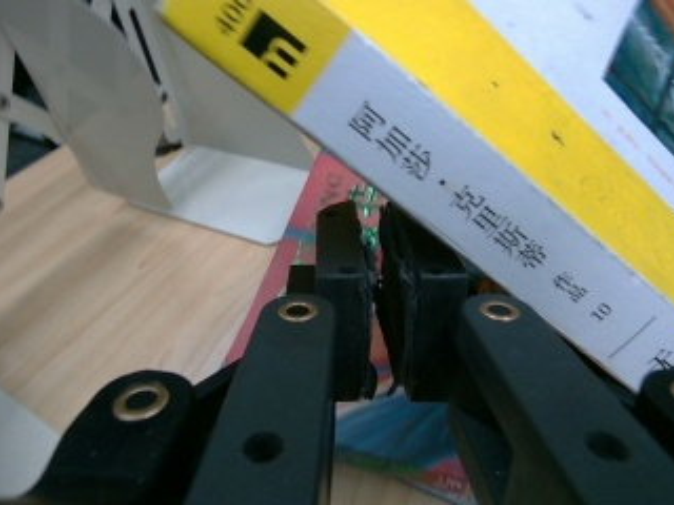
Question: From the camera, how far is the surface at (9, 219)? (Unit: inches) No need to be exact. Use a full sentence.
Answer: The estimated depth of the surface at (9, 219) from the camera is 13 in.

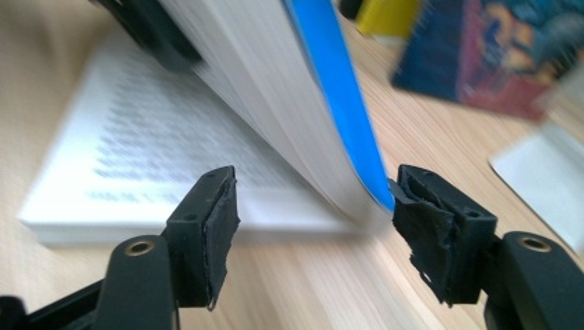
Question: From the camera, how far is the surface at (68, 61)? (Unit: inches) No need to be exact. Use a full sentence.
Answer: The estimated depth of the surface at (68, 61) from the camera is 8 in.

